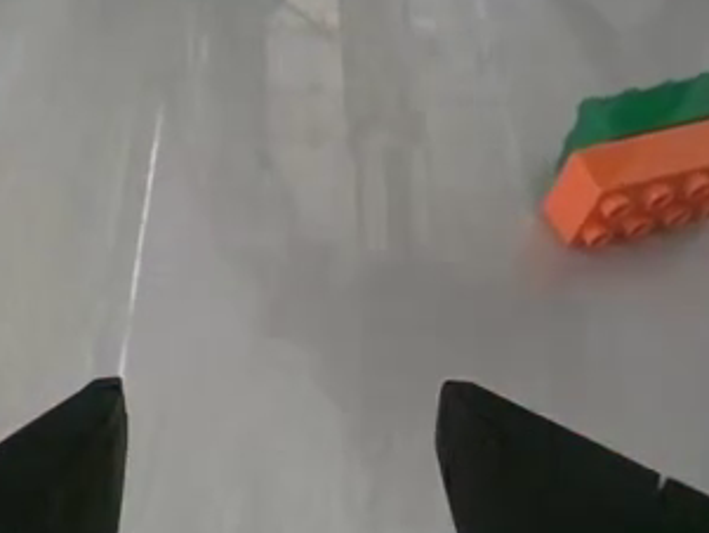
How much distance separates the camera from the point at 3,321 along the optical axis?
24.6 centimetres

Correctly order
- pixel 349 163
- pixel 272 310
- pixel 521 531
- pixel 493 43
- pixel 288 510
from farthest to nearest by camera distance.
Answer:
pixel 493 43 > pixel 349 163 > pixel 272 310 > pixel 288 510 > pixel 521 531

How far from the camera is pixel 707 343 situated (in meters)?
0.279

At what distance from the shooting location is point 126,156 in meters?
0.295

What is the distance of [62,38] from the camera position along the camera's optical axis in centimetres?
32.9

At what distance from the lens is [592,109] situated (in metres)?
0.296

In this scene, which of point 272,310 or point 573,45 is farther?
point 573,45

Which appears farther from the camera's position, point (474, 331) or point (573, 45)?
point (573, 45)

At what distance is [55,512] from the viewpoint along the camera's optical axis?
7.0 centimetres

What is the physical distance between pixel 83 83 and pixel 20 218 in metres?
0.075

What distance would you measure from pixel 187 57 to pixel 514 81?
0.142 metres

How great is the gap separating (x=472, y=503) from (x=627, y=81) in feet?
0.967

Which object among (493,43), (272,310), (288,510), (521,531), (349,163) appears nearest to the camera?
(521,531)

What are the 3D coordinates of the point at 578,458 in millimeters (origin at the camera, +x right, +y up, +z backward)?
(23, -20, -84)

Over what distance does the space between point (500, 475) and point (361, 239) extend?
19.9 cm

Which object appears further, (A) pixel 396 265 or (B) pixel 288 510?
(A) pixel 396 265

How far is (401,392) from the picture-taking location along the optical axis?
0.252 metres

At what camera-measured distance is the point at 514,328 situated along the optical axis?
0.272 m

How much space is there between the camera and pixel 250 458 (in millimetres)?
232

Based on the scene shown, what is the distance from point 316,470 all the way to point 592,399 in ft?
0.304

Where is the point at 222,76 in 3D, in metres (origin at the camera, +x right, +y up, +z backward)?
(-0.058, 0.082, -0.327)

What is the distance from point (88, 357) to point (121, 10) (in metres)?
0.182

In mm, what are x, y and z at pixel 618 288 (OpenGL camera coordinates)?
(90, -8, -288)
